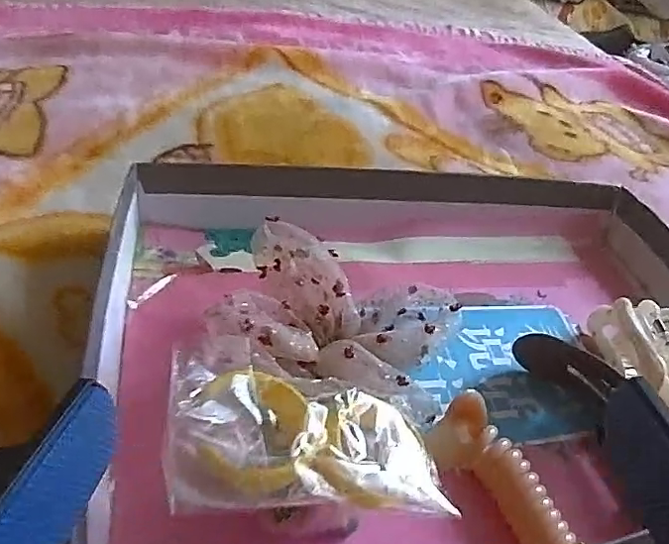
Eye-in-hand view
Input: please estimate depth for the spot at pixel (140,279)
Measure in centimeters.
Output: Somewhere near 28.2 centimeters.
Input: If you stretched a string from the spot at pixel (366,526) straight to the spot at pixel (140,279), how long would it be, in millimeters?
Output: It comes to 157 millimeters.
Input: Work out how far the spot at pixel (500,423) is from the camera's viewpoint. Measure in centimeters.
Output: Close to 24.1 centimeters.
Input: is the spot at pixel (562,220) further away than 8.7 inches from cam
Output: Yes
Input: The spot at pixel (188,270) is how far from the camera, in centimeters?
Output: It's 29.4 centimeters away.
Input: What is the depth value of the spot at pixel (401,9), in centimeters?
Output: The spot at pixel (401,9) sits about 86.1 centimeters away.
